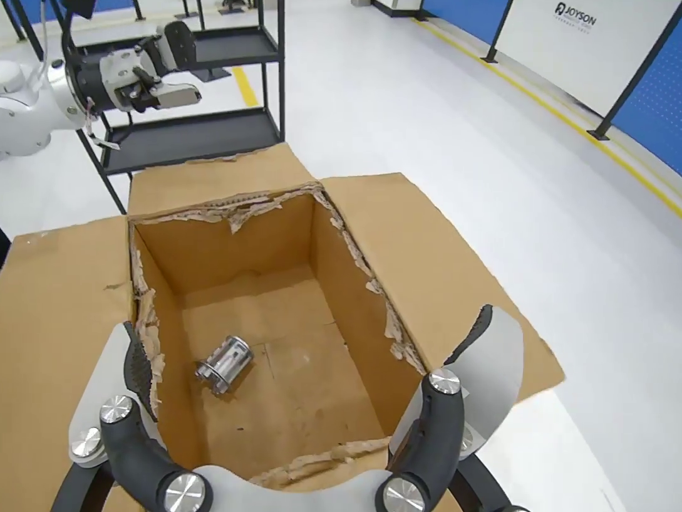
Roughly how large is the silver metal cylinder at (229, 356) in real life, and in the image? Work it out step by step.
Real size ≈ 6.3 cm
Edges: (208, 381), (244, 341)
Size in pixels = √((244 − 208)² + (381 − 341)²) = 54 px
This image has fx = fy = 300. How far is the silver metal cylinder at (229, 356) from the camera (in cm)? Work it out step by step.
Depth = focal length × real size / size in pixels = 300 × 6.3 / 54 = 35.0 cm
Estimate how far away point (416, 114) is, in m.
2.06
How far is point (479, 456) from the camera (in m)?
0.36
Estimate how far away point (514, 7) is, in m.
2.33
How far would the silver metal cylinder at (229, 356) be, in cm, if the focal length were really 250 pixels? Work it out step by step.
Depth = focal length × real size / size in pixels = 250 × 6.3 / 54 = 29.2 cm
